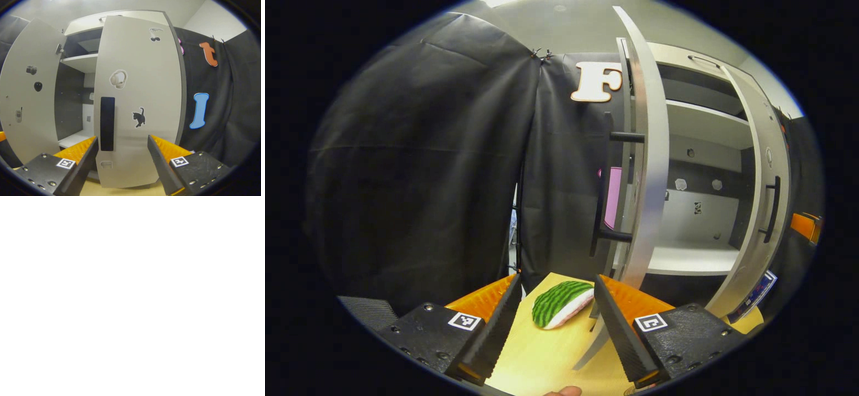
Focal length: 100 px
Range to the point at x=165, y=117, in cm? 25.4
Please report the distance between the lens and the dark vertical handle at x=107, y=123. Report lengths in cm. 23.2
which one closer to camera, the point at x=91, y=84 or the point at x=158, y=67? point at x=158, y=67
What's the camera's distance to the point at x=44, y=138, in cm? 26.3
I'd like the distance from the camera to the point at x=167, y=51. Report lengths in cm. 26.0
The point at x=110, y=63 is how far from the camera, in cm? 23.7
